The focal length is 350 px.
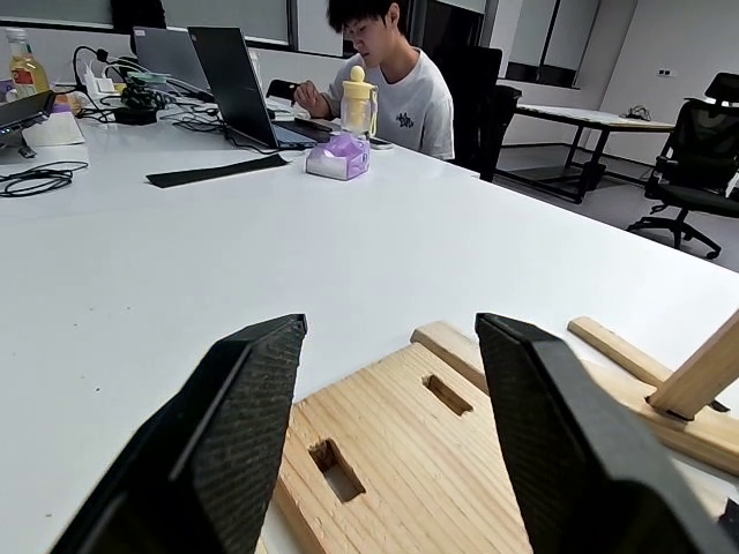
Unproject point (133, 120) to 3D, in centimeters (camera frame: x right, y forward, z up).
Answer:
(-66.6, 94.2, 48.1)

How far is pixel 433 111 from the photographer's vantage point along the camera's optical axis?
1.050 metres

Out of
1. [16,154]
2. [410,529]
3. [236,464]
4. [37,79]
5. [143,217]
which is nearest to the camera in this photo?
[236,464]

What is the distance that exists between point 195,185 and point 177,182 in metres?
0.032

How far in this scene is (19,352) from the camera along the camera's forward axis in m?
0.256

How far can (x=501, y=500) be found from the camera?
17.8 cm

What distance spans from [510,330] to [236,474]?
6.4cm

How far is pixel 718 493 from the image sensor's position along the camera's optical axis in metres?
0.221

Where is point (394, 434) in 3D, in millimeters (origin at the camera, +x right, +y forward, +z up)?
(8, 203, -79)

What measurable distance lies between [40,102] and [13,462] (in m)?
0.808

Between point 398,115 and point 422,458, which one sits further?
point 398,115

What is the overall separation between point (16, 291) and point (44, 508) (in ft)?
0.786

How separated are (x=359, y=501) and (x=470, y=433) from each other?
3.04 inches

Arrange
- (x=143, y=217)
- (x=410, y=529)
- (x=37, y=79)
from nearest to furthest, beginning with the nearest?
(x=410, y=529) < (x=143, y=217) < (x=37, y=79)

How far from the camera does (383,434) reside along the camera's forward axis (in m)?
0.202

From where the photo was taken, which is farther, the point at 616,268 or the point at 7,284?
the point at 616,268

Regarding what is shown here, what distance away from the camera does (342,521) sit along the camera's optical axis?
0.162 m

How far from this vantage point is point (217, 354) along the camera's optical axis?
0.070 metres

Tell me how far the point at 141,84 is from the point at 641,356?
4.739 feet

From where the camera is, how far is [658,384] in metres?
0.292

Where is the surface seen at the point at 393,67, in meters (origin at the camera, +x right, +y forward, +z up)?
(0.036, 1.041, 0.688)

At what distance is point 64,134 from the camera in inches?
27.53

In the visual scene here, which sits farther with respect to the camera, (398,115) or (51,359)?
(398,115)
